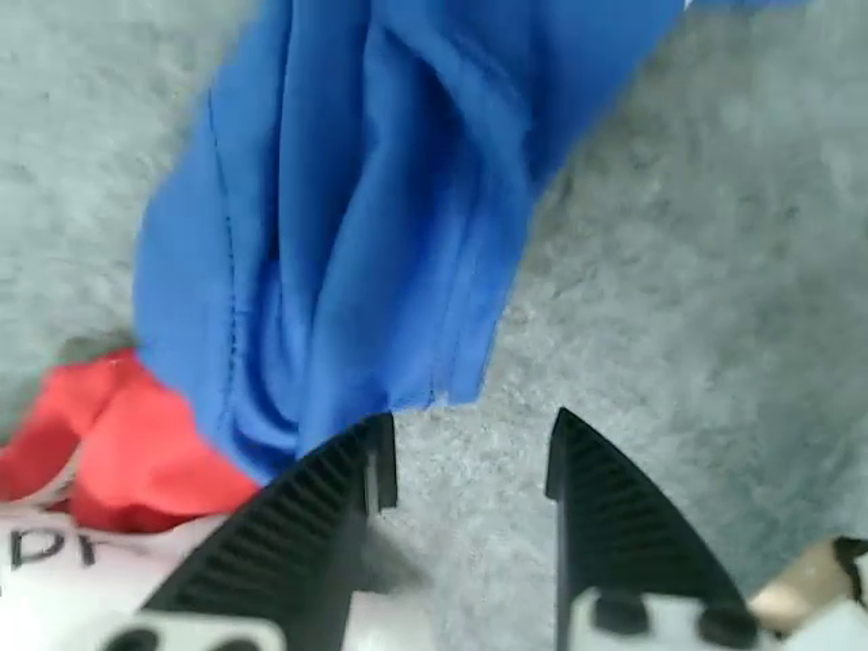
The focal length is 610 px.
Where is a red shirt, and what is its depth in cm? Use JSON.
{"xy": [110, 449], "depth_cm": 17.4}
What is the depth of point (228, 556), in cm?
8.9
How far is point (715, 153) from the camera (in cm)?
16.8
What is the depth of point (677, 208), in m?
0.174
